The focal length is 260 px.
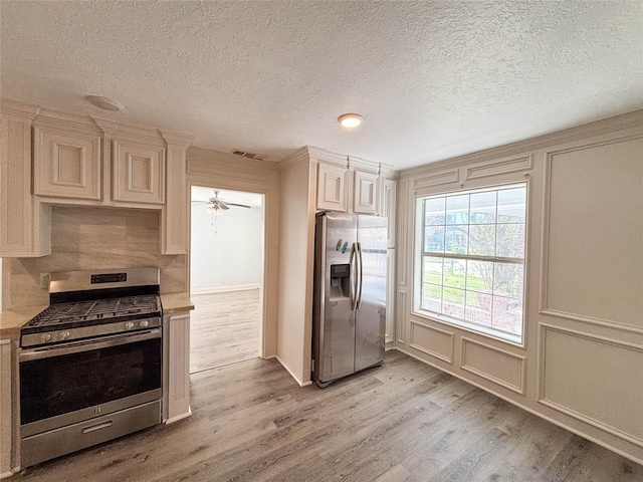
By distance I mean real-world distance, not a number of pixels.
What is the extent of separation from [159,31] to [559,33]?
1.78 meters

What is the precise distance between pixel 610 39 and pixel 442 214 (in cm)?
220

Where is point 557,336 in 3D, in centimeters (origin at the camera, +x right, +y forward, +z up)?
(203, 228, -83)

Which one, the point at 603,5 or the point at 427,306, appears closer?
the point at 603,5

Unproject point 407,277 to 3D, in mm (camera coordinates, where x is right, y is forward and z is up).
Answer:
(1157, 3557, -494)

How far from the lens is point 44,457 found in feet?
5.74

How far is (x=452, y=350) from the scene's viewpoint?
3031mm

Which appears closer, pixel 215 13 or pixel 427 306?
pixel 215 13

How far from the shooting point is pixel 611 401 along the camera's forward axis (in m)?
2.00

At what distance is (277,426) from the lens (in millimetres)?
2174

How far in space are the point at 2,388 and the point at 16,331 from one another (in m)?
0.37

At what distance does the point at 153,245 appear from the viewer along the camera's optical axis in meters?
2.66

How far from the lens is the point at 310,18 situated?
1108 millimetres

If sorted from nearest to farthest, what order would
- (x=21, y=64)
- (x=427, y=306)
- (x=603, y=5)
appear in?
(x=603, y=5)
(x=21, y=64)
(x=427, y=306)

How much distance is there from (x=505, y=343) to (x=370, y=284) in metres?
1.41

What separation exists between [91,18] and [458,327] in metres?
3.66

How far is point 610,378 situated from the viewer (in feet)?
6.61

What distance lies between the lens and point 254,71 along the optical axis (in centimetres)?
147

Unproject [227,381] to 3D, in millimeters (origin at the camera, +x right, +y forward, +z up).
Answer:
(-1008, 2832, -1503)

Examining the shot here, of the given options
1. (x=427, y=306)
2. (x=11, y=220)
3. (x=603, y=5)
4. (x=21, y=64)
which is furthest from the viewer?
(x=427, y=306)

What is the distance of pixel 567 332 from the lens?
2.22m

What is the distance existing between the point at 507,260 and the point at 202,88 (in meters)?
3.06

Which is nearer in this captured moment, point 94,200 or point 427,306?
point 94,200
